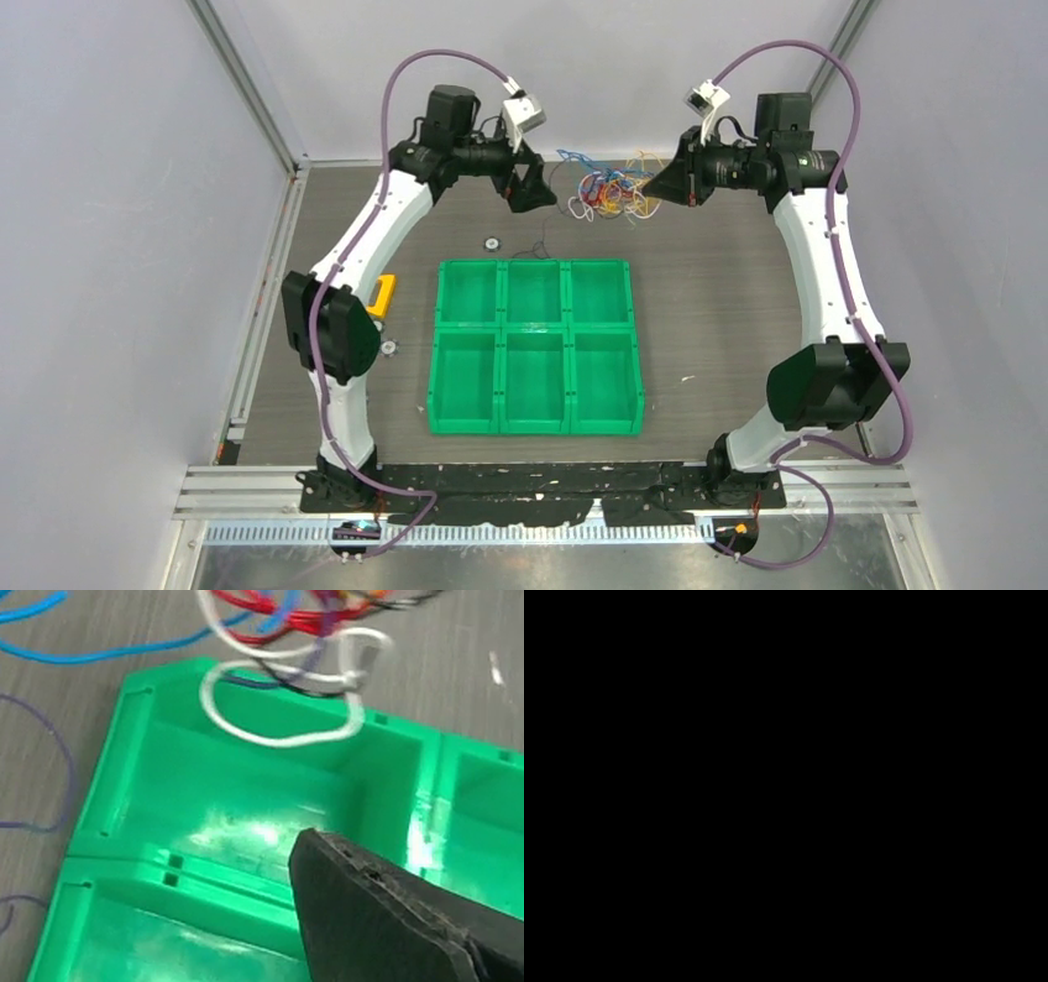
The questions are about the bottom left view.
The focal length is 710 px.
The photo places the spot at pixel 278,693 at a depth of 15.9 inches.
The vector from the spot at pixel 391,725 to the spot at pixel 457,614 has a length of 7.0 inches.
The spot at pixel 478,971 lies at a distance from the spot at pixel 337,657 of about 17.0 inches.
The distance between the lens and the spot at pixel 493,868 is 19.3 inches.
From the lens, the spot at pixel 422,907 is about 4.2 inches away.
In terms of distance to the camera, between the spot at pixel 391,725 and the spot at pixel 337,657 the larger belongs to the spot at pixel 337,657.
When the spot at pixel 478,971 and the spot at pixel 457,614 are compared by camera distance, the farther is the spot at pixel 457,614.
